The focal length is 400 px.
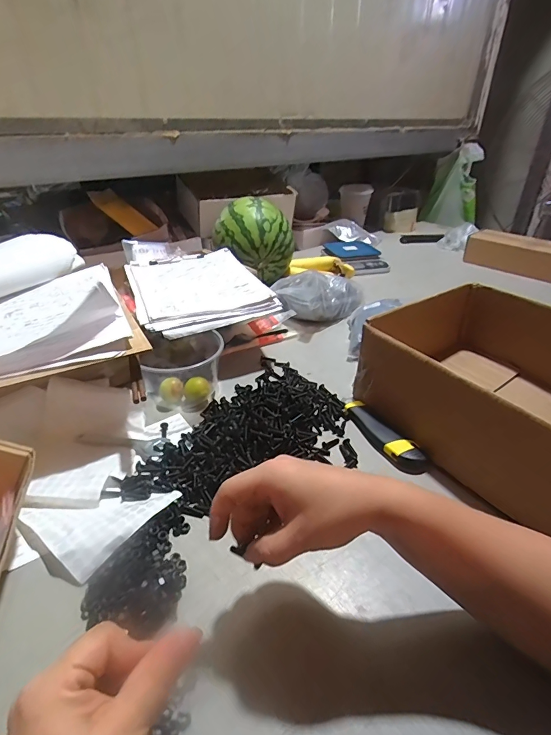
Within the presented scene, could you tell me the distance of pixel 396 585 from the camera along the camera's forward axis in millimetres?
370

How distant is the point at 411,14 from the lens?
1089 mm

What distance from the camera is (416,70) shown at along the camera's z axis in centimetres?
120.4

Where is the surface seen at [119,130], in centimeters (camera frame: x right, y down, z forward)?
(-31.2, -47.5, 79.5)

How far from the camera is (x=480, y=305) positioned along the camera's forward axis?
2.134 ft

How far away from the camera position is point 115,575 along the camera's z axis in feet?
1.215

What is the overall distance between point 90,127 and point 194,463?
0.682 m

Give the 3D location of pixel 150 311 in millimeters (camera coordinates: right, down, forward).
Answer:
(-195, -88, 620)

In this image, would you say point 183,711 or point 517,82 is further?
point 517,82

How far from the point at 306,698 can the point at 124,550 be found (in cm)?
20.7

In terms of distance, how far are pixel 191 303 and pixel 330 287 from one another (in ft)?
1.023

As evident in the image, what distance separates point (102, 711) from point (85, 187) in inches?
50.30

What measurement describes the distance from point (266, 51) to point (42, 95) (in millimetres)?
498

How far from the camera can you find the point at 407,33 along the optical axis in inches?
43.74

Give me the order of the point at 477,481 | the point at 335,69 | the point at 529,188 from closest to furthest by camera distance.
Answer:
the point at 477,481 → the point at 335,69 → the point at 529,188

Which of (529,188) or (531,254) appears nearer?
(531,254)

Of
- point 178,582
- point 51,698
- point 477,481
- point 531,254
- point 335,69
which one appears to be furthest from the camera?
point 531,254

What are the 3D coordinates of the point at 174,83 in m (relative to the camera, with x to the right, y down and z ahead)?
(-0.217, -0.608, 0.850)

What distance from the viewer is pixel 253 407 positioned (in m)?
0.560

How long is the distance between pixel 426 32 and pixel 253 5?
605 millimetres

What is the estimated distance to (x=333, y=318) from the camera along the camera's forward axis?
83.6 cm

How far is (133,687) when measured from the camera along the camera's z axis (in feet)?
0.698

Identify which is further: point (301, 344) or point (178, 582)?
point (301, 344)
